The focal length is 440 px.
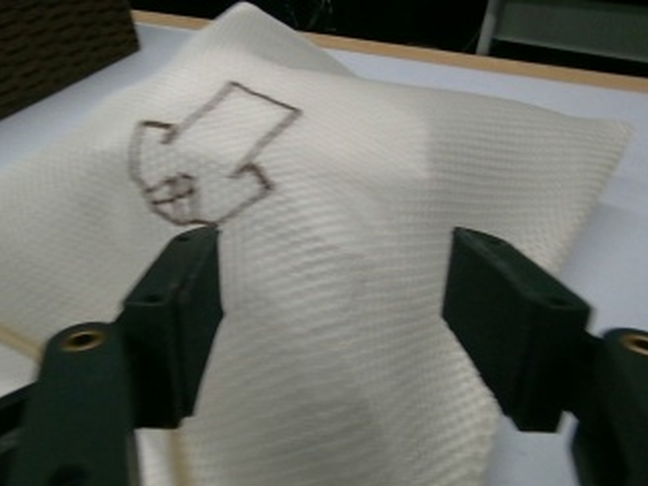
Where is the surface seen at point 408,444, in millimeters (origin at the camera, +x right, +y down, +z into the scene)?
(30, 73, 161)

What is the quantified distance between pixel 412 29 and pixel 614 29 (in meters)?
0.592

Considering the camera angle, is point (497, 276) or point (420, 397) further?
point (420, 397)

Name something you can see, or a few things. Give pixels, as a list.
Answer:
- bag (353, 183)

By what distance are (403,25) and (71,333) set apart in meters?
1.672

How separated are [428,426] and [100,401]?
0.459 feet

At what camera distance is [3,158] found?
1.049 feet

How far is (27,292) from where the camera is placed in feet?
0.643

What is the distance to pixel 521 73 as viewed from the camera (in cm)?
40.8

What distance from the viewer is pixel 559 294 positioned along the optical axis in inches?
3.00

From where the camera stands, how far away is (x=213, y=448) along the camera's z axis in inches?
6.16

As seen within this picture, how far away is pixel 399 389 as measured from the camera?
0.169 meters

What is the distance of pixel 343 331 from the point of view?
0.560 ft

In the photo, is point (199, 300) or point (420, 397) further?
point (420, 397)

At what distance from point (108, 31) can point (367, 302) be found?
41.2 cm

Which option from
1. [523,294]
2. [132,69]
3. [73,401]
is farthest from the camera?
[132,69]

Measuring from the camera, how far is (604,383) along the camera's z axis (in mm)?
67

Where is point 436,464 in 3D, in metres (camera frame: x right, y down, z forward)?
(0.040, 0.079, 0.160)
